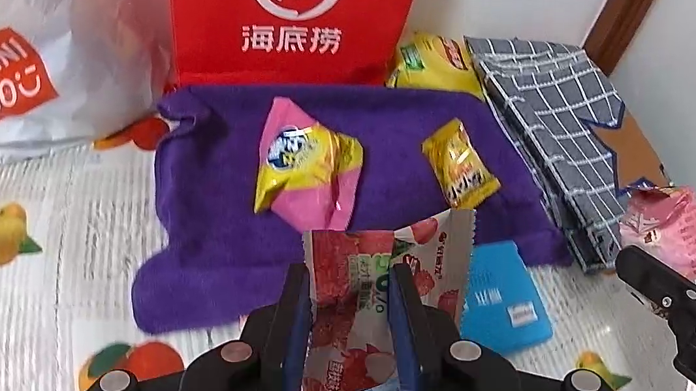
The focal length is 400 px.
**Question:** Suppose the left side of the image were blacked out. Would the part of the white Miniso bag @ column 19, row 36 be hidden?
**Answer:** yes

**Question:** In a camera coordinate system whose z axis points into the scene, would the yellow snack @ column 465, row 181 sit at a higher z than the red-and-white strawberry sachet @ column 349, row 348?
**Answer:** yes

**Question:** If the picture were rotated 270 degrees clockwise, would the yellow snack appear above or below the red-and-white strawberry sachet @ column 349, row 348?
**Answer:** above

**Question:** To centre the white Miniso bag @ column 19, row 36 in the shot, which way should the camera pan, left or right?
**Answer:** left

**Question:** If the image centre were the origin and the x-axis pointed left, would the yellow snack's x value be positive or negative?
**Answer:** negative

